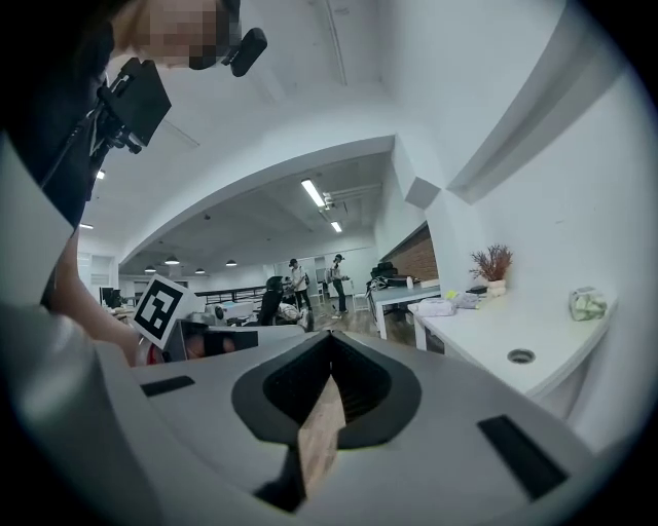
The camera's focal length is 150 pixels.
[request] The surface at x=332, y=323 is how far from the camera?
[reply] Approx. 3382 mm
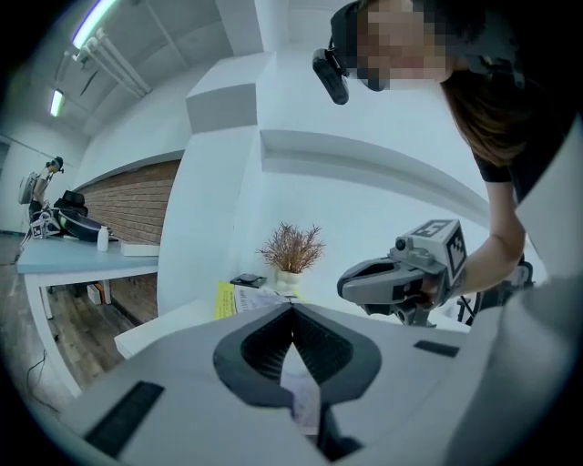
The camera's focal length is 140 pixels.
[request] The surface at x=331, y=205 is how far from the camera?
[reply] Approx. 686 mm
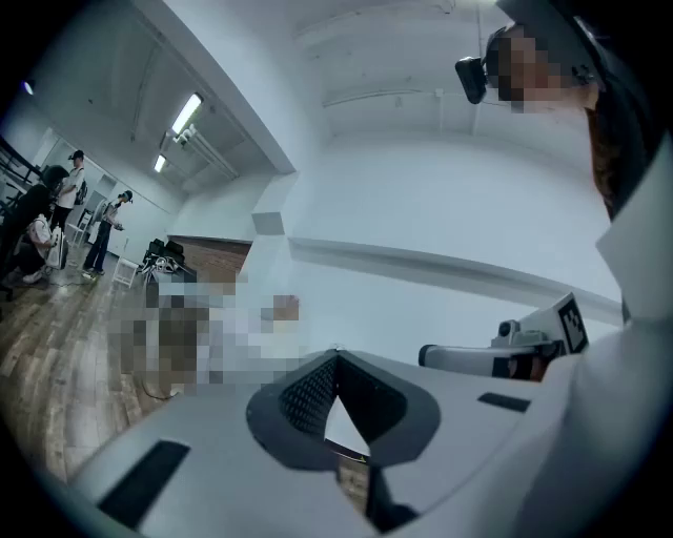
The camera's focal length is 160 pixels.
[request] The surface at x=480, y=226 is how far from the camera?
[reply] Approx. 788 mm
